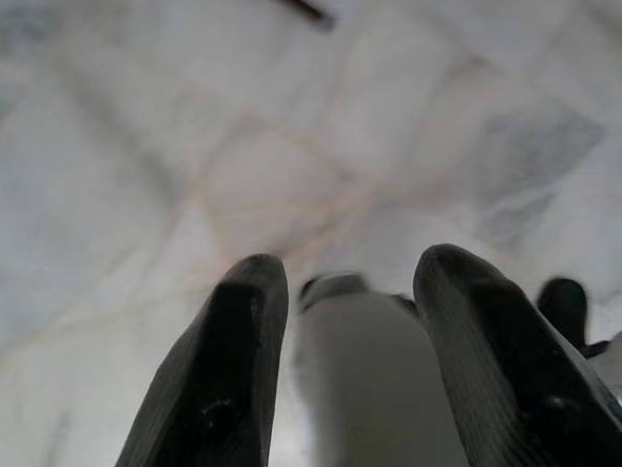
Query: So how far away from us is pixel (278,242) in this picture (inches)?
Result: 24.4 in
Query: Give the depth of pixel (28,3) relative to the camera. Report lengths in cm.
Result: 85.3 cm
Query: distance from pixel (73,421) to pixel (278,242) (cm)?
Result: 38.0 cm
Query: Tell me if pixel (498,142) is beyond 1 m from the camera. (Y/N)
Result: N
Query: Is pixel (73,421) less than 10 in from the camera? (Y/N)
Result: N
